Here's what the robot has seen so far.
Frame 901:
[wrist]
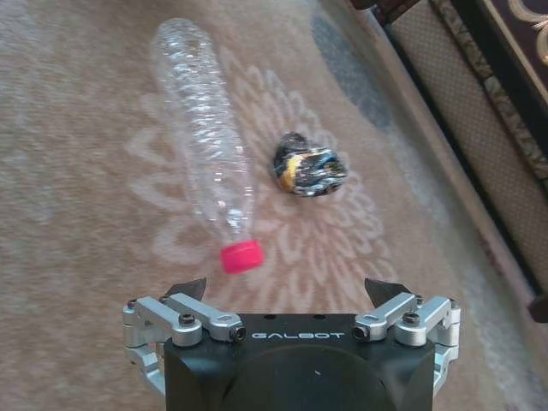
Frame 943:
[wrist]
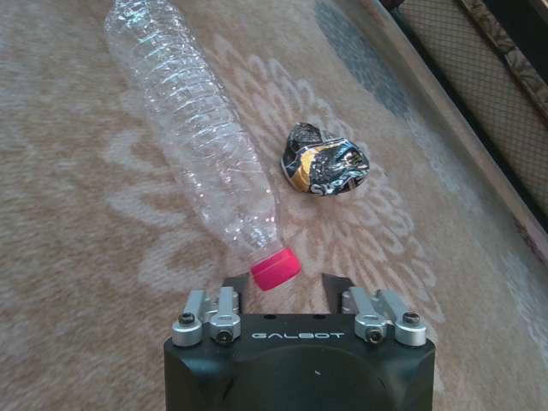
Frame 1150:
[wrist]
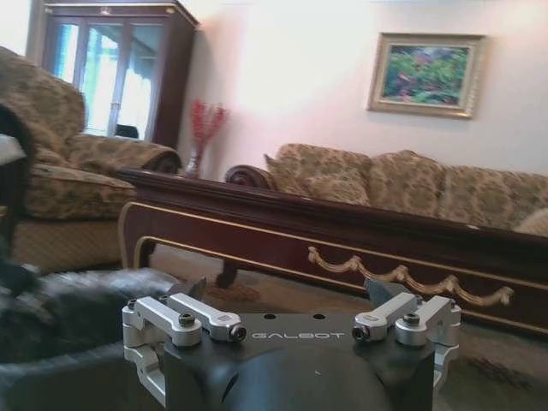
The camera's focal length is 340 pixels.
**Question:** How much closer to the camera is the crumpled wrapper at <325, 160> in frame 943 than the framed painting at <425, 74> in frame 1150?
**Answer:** 234.5 centimetres

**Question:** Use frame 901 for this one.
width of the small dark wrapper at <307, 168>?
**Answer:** 8.7 centimetres

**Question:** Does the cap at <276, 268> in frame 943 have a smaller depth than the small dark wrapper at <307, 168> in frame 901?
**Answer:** yep

